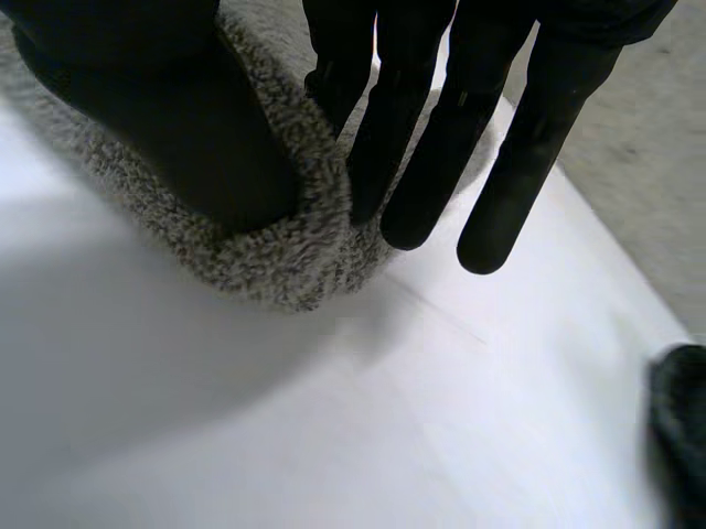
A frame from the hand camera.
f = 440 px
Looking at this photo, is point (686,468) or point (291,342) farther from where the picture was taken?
Point (686,468).
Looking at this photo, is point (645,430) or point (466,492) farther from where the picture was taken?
Point (645,430).
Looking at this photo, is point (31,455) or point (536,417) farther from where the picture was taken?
Point (536,417).
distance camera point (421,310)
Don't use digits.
Twenty centimetres.
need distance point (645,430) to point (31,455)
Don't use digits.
Thirty-four centimetres.
